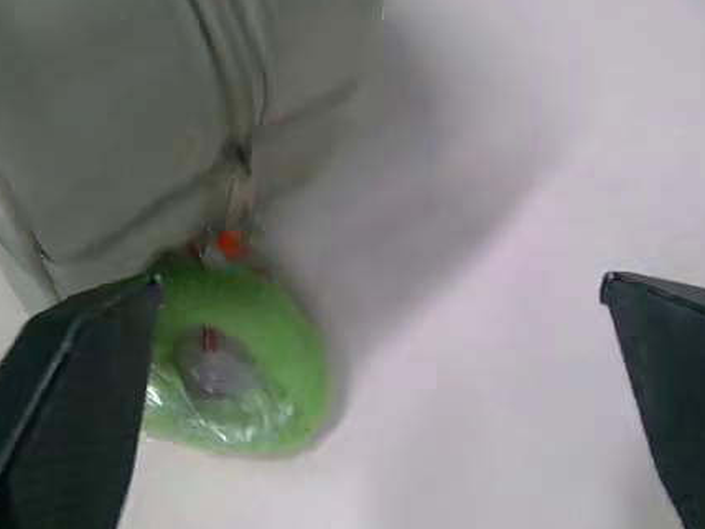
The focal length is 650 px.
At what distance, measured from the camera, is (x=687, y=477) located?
0.082 metres

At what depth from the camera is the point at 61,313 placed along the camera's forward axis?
0.075 meters

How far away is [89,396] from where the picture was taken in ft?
0.230

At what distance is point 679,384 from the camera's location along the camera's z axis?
83mm

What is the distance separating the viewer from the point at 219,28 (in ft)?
0.411

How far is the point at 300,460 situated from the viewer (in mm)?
181

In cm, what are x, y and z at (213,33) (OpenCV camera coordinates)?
(-2.7, -4.5, 12.5)

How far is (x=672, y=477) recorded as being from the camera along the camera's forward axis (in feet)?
0.280

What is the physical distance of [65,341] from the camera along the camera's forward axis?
0.068 m

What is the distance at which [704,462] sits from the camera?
7.8cm

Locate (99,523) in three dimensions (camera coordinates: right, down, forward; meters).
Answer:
(-0.028, 0.029, 0.072)
